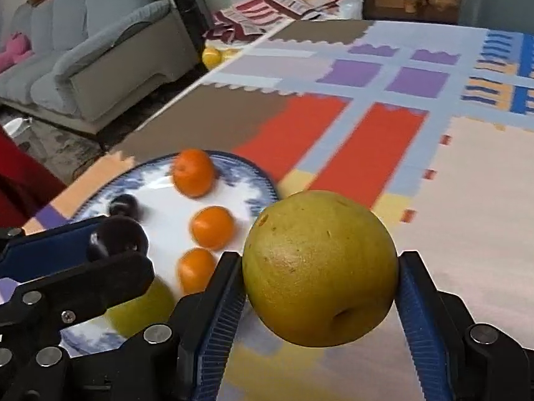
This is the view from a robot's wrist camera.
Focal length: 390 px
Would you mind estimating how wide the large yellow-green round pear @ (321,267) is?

4.5 cm

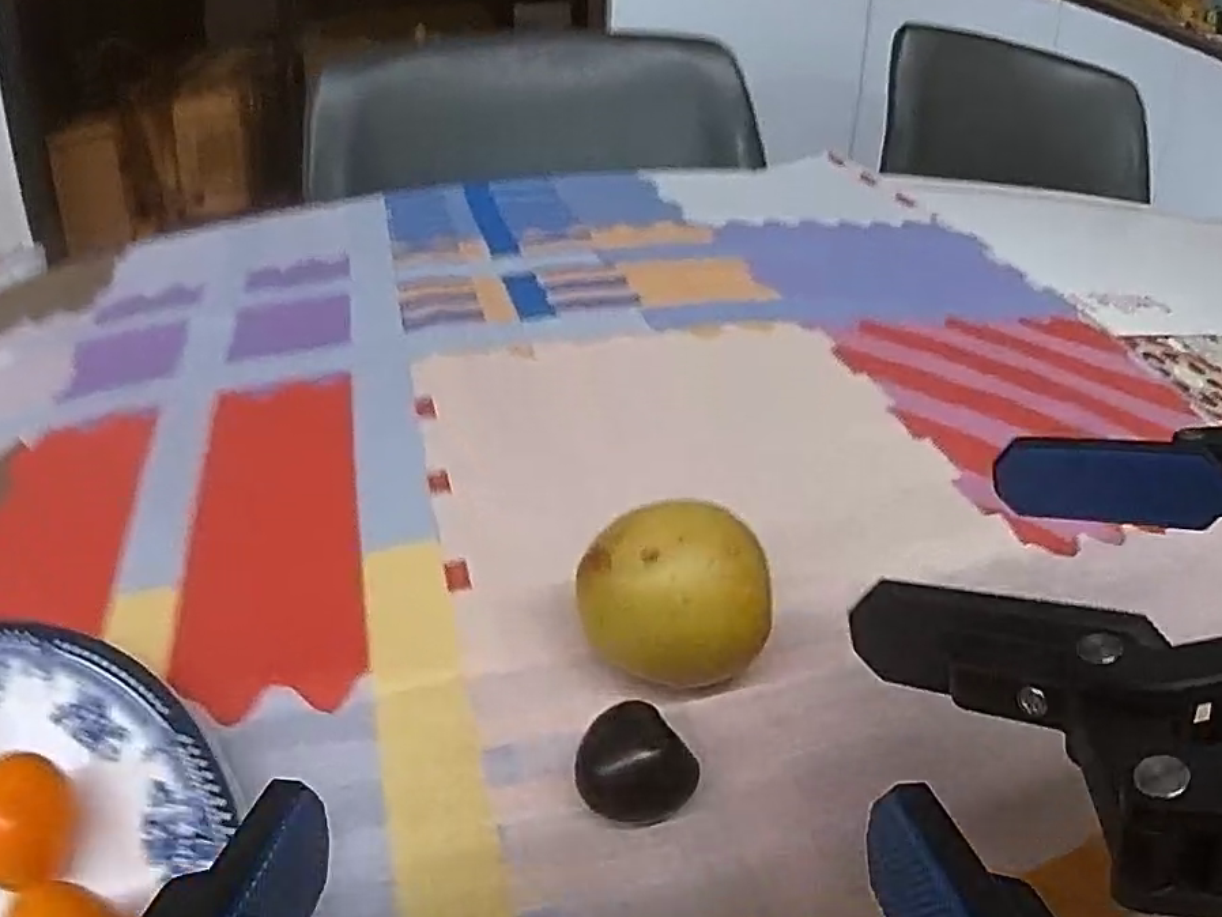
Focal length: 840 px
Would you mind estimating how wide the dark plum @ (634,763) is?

2.6 cm

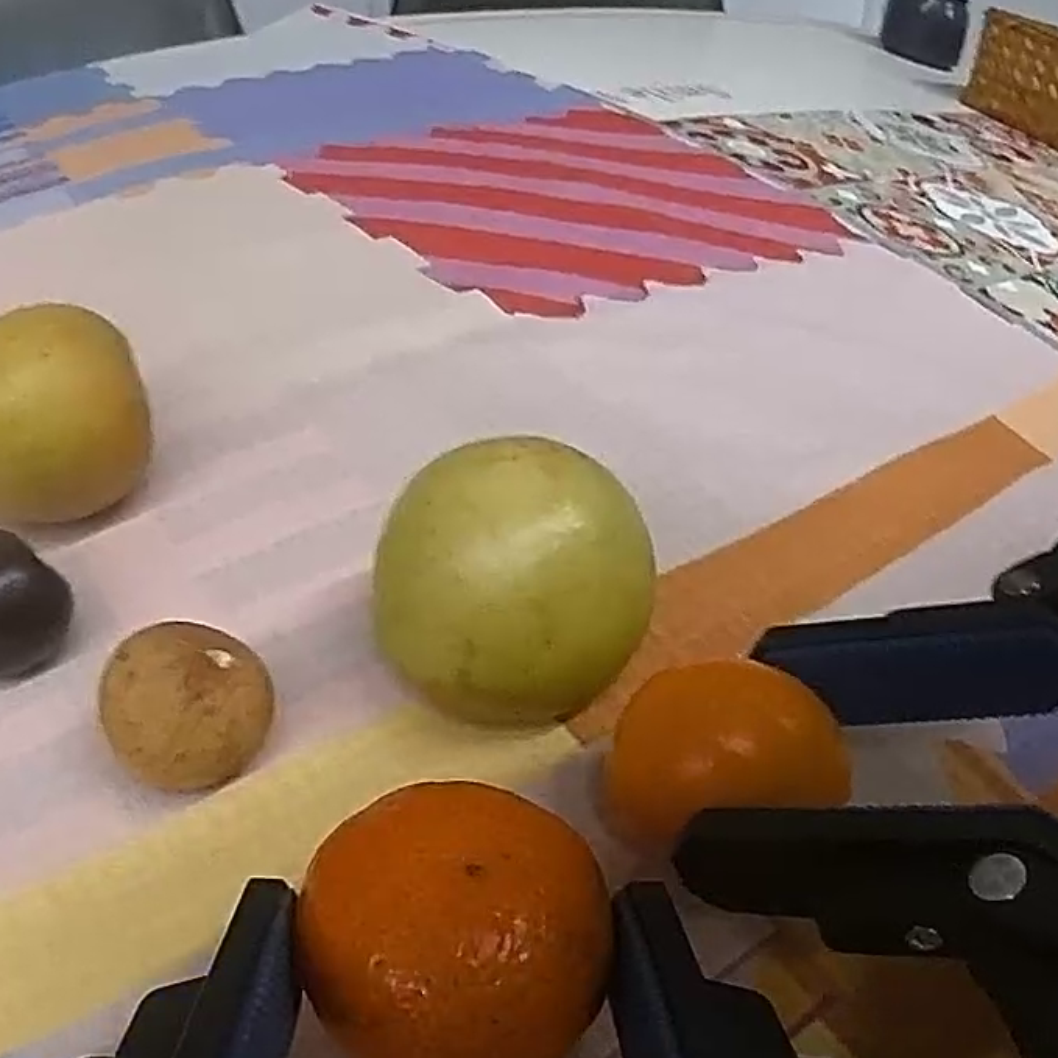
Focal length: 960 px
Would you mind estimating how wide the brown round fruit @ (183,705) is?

2.9 cm

